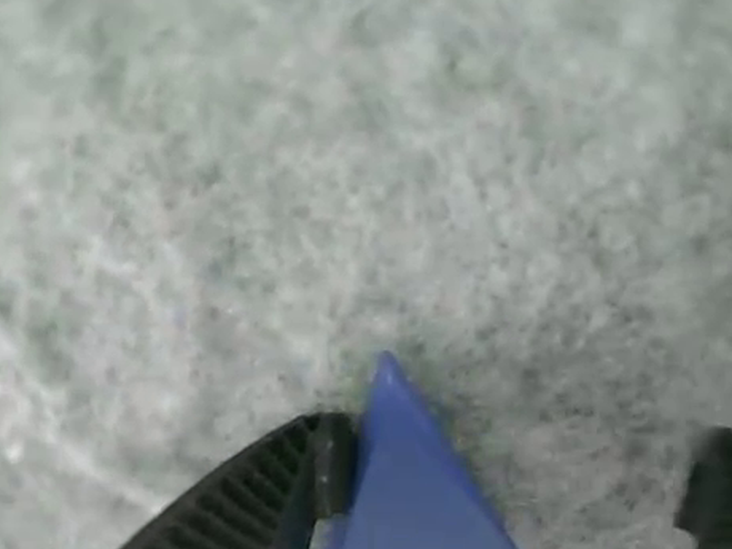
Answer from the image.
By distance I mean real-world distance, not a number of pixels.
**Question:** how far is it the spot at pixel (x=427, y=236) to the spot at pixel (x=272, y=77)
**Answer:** about 28 mm

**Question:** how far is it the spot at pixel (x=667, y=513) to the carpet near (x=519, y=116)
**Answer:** about 71 mm

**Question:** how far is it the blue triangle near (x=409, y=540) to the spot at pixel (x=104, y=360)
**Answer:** about 54 mm

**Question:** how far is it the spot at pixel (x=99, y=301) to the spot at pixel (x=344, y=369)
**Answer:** about 36 mm

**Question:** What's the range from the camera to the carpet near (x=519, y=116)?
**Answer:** about 92 mm

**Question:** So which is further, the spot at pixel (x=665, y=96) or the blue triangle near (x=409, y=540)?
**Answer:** the blue triangle near (x=409, y=540)

